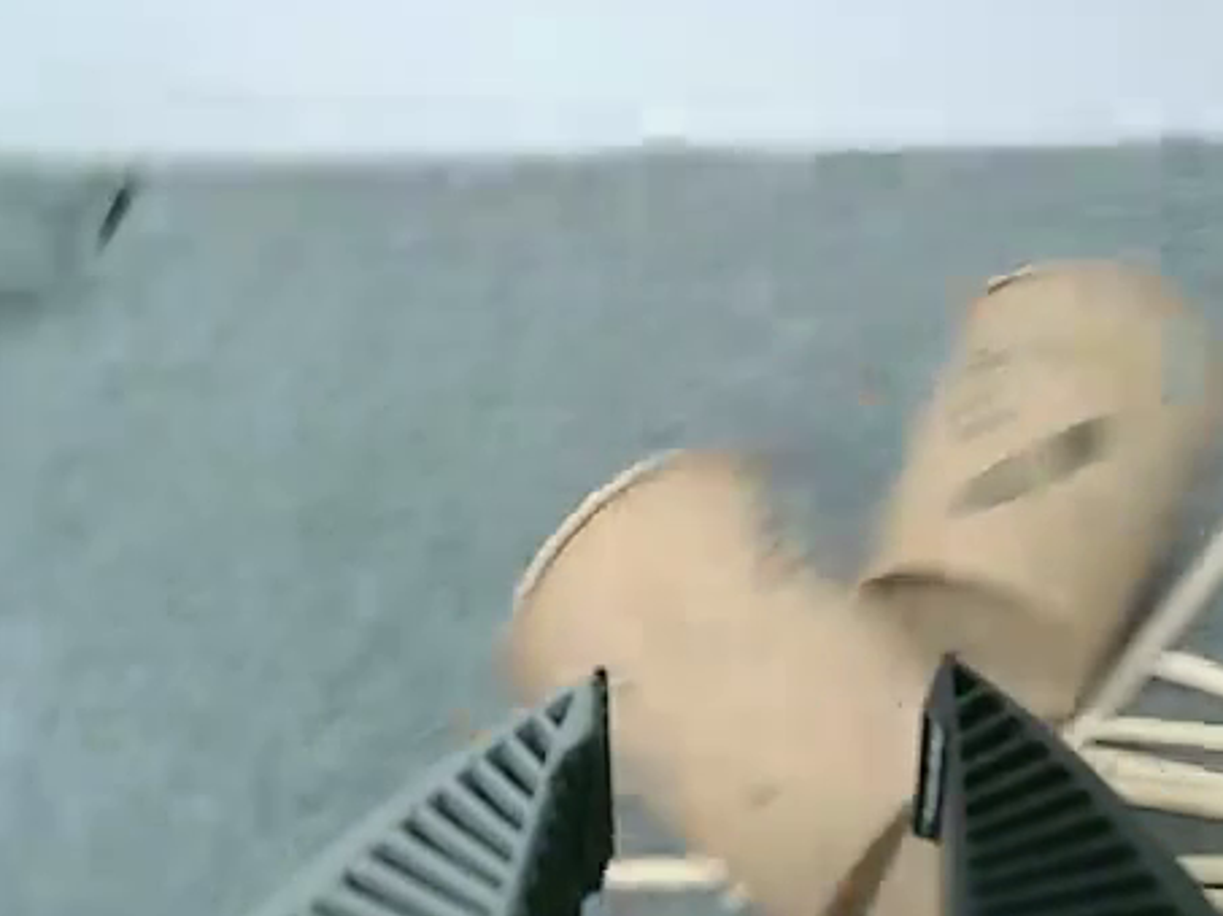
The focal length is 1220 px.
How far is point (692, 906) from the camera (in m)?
0.257
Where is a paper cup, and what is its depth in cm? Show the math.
Pixel: (768, 693)
Opposite edges: (645, 799), (842, 587)
Apparent size = √((842 - 645)² + (799 - 587)²) = 289 px
Real size ≈ 5.5 cm
Distance = focal length × real size / apparent size = 1220 × 5.5 / 289 = 23.2 cm
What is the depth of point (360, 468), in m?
0.362
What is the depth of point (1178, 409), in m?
0.266
